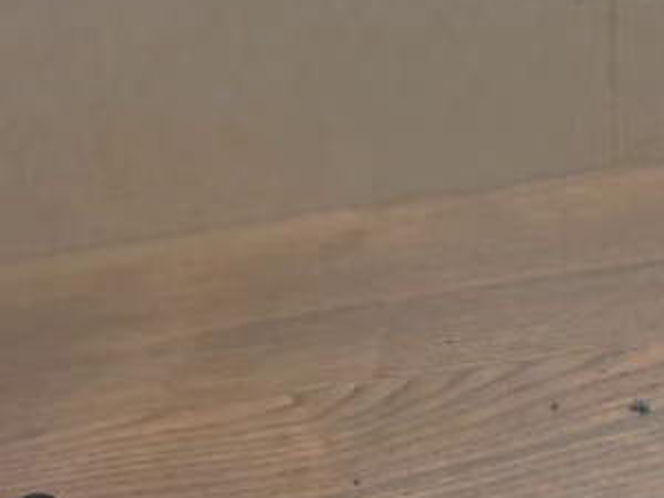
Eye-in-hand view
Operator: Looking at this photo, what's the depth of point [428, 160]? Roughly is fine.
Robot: ~0.61 m
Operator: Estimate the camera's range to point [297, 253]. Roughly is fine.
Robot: ~0.58 m
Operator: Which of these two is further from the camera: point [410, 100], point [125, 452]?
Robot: point [410, 100]
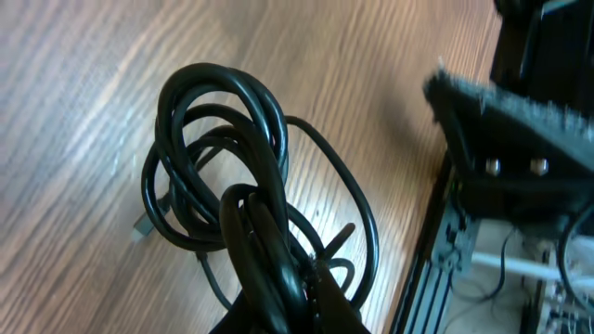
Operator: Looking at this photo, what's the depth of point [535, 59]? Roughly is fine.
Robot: ~0.19 m
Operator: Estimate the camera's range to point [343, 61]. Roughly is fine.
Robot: ~0.34 m
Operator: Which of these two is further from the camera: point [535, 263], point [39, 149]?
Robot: point [535, 263]
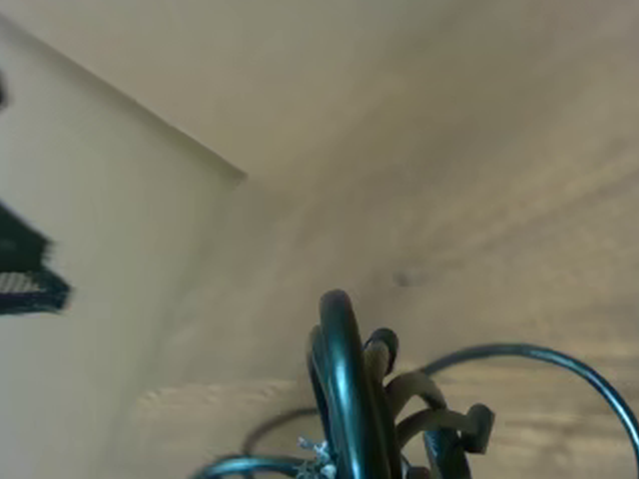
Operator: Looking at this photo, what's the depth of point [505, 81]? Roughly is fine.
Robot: ~0.49 m
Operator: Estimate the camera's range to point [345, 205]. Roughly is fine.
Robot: ~0.65 m
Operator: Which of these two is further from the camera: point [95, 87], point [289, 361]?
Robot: point [95, 87]
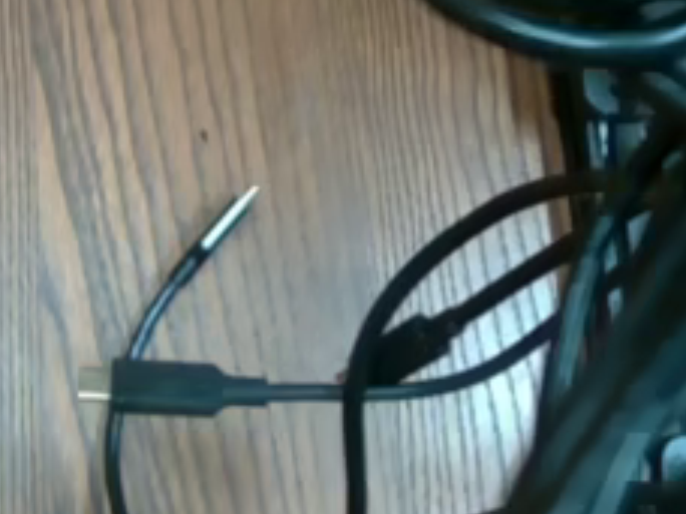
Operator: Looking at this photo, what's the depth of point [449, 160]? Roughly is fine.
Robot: ~0.39 m
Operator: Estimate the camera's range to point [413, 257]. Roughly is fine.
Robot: ~0.37 m
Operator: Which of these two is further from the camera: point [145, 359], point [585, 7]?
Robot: point [145, 359]
